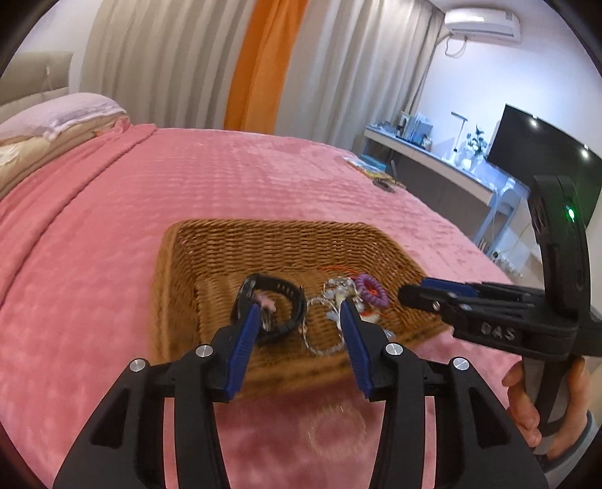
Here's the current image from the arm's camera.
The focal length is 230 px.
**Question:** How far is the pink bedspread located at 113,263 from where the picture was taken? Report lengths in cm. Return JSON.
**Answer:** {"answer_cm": 22}

